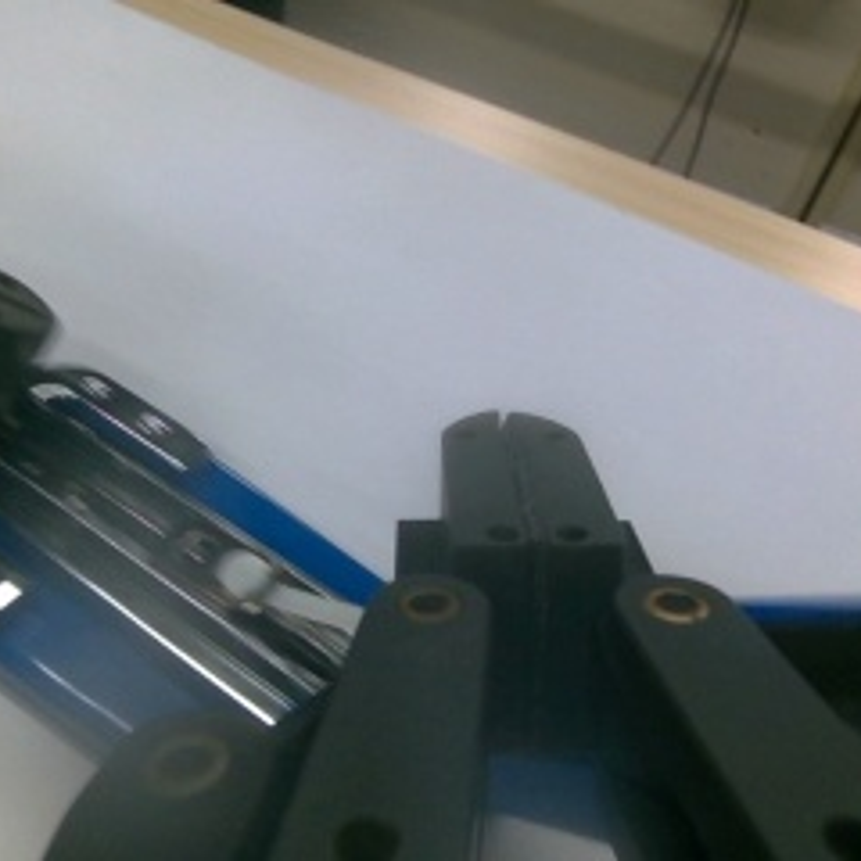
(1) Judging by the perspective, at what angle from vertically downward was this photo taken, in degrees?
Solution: 46 deg.
